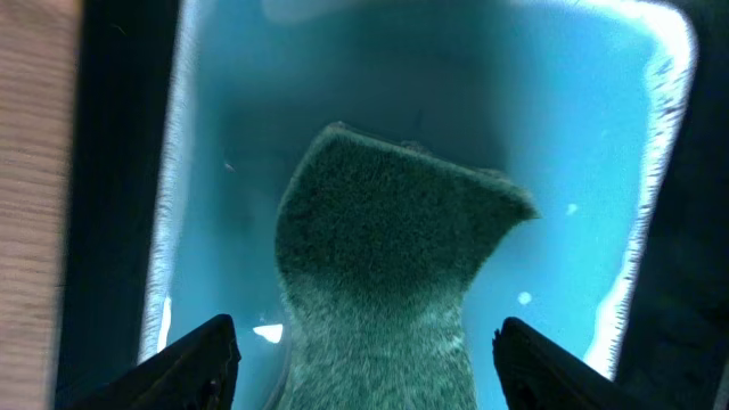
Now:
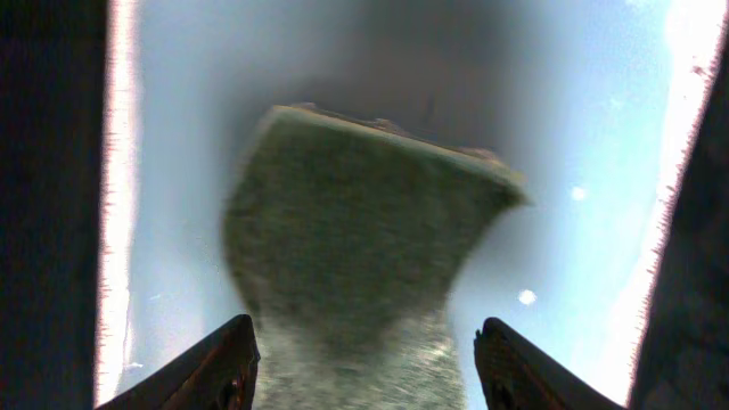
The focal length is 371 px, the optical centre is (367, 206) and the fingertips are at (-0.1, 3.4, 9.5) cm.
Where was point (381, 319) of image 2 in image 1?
[410, 312]
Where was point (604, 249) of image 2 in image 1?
[591, 259]
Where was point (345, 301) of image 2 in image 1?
[380, 296]
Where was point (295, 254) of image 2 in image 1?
[340, 255]
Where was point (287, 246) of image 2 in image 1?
[333, 248]
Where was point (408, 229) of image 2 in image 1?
[438, 236]
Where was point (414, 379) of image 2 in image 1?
[433, 367]
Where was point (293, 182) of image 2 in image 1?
[342, 193]
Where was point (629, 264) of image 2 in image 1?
[612, 272]
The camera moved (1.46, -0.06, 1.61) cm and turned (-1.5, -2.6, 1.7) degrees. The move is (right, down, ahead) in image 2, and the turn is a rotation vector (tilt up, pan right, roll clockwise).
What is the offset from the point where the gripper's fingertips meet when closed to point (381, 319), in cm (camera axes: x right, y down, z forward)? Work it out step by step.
Match in image 1: (410, 312)
Lens distortion: small
Without the rotation = (410, 312) rotated by (1.5, 2.6, -1.7) degrees = (430, 301)
Disparity in x = 430 - 381 = 49 px
Pixels from centre = 430 - 367 = 63 px
Depth = (focal length * move right - pixels from centre * move ahead) / disparity = (371 * 1.46 - 63 * 1.61) / 49 = (541.66 - 101.43) / 49 = 440.23 / 49 = 9.0 cm
Right of the camera = (x - centre x) * depth / focal length = (381 - 367) * 9.0 / 371 = 0.3 cm
Down from the camera = (y - centre y) * depth / focal length = (319 - 206) * 9.0 / 371 = 2.7 cm
Offset = (right, down, depth) - fingertips = (0.3, 2.7, 9.0) - (-0.1, 3.4, 9.5) = (0.4, -0.7, -0.5) cm
Would the fingertips close on that exact spot? yes
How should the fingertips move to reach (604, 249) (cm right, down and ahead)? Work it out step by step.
Match in image 1: (591, 259)
Lens distortion: small
Without the rotation = (591, 259) rotated by (1.5, 2.6, -1.7) degrees = (615, 243)
Disparity in x = 615 - 604 = 11 px
Pixels from centre = 615 - 367 = 248 px
Depth = (focal length * move right - pixels from centre * move ahead) / disparity = (371 * 1.46 - 248 * 1.61) / 11 = (541.66 - 399.28) / 11 = 142.38 / 11 = 12.9 cm
Right of the camera = (x - centre x) * depth / focal length = (604 - 367) * 12.9 / 371 = 8.2 cm
Down from the camera = (y - centre y) * depth / focal length = (249 - 206) * 12.9 / 371 = 1.5 cm
Offset = (right, down, depth) - fingertips = (8.2, 1.5, 12.9) - (-0.1, 3.4, 9.5) = (8.3, -1.9, 3.4) cm
Would the fingertips close on that exact spot? no
